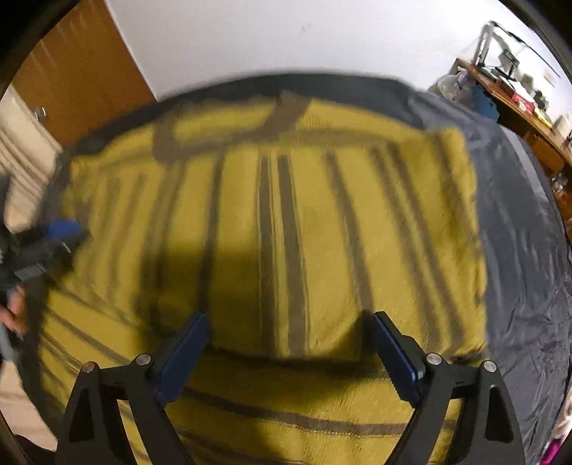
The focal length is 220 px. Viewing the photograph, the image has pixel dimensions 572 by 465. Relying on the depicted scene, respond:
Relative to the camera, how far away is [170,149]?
0.207 m

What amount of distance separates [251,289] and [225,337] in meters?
0.036

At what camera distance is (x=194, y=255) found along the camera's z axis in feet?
0.489

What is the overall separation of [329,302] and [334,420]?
3.21 inches

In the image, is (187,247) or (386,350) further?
(187,247)

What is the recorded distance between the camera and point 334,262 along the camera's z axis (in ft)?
0.453

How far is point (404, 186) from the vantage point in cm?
15.5

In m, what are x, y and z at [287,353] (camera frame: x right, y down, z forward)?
(-0.001, 0.065, 0.120)

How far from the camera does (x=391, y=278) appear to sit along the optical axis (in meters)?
0.131

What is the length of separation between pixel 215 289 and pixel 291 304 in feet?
0.169

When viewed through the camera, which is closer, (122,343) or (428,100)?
(122,343)

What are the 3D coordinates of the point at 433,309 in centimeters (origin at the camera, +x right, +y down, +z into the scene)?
(9.4, 4.2, 11.6)

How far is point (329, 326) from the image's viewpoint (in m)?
0.123

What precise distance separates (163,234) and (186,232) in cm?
2.4

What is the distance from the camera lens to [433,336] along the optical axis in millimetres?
108

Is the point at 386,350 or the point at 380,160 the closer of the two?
the point at 386,350

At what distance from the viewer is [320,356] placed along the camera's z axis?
0.119 m

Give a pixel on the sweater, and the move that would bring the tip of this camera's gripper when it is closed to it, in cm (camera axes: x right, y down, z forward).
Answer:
(286, 222), offset (-0.3, -5.3, 2.3)
